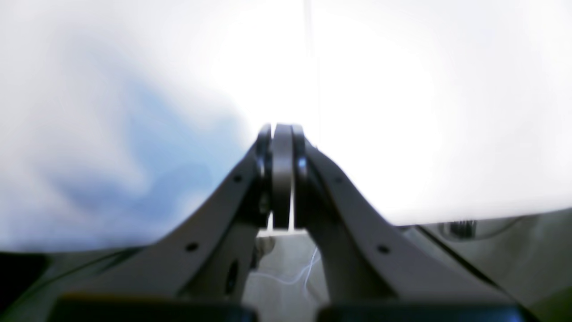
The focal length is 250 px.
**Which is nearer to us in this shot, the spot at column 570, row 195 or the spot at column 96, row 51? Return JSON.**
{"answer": "spot at column 96, row 51"}

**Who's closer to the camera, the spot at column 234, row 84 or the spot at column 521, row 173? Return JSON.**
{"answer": "spot at column 234, row 84"}

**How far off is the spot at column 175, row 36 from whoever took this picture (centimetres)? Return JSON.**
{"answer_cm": 16.7}

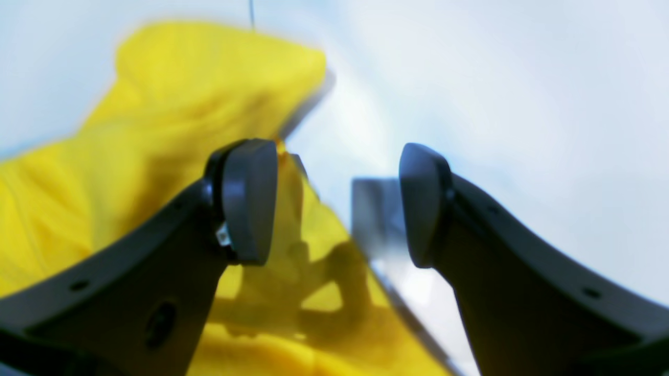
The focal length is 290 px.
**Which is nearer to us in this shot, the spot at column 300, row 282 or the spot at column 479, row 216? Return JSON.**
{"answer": "spot at column 479, row 216"}

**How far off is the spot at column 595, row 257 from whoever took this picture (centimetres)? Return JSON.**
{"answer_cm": 12.4}

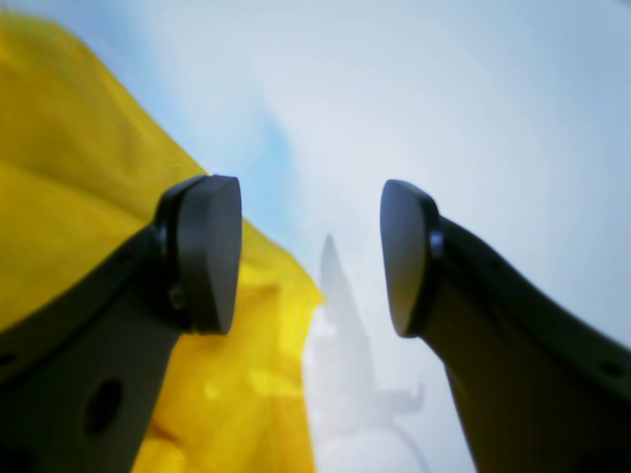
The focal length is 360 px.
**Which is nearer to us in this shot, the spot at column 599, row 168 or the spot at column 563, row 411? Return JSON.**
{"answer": "spot at column 563, row 411"}

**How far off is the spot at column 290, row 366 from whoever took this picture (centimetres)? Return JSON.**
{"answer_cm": 18.0}

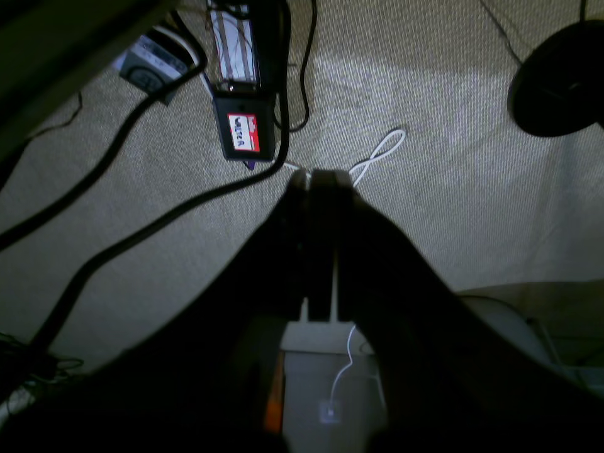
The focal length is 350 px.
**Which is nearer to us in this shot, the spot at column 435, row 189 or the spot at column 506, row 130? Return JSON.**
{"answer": "spot at column 506, row 130"}

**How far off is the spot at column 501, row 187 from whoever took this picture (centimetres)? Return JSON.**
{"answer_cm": 65.7}

